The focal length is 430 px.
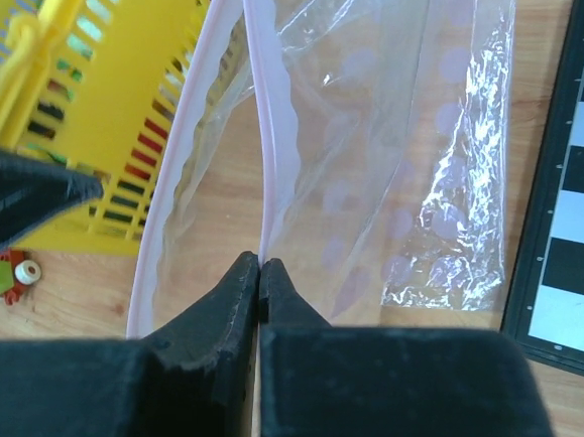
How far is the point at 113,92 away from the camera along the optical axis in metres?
0.314

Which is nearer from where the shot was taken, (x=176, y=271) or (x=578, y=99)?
(x=578, y=99)

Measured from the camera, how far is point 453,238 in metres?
0.360

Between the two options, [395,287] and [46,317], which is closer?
[395,287]

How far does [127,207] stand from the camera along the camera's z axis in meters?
0.361

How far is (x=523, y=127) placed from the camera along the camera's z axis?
1.222 feet

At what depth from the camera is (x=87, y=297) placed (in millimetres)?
489

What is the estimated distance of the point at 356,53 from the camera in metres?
0.391

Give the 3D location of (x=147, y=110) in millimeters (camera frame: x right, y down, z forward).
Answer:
(-118, -88, 347)

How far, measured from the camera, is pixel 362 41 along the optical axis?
391 millimetres

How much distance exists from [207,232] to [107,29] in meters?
0.222

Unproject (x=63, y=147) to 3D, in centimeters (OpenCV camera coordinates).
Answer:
(-16.0, -5.0, 29.4)

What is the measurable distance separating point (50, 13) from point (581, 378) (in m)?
0.431

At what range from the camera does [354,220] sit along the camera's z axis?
1.240 ft

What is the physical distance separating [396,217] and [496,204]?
0.261 ft

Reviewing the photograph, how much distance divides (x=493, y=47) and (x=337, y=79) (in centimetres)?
13.9

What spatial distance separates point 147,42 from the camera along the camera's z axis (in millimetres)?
328

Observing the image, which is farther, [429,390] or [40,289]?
[40,289]

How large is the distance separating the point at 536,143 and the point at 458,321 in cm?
16.3

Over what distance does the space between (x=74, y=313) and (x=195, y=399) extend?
0.510m

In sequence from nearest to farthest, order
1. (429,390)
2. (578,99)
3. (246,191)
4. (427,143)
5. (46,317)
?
(429,390) → (578,99) → (427,143) → (246,191) → (46,317)

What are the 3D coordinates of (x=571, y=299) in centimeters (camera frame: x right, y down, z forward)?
(18.9, 5.5, 29.8)

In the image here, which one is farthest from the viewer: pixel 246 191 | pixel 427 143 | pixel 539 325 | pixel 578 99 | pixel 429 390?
pixel 246 191
